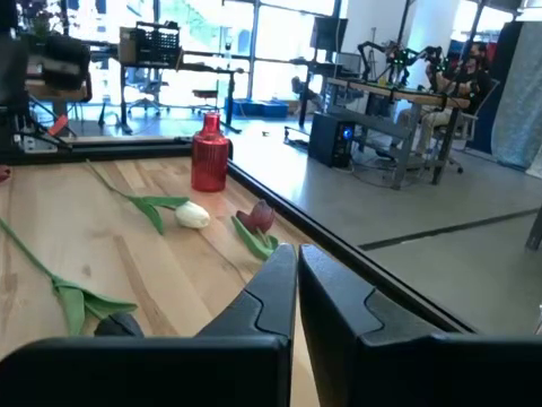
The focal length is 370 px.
1. quick q: pixel <366, 171> farther from cam than pixel <141, 156>?
yes
2. Which has the lower depth value, pixel <538, 46> or pixel <297, 27>?
pixel <538, 46>
3. Hey, which is nearer the camera, pixel <385, 236> or pixel <363, 110>?
pixel <385, 236>
4. camera to pixel <66, 172> distance pls
In meters, please.
0.63 metres
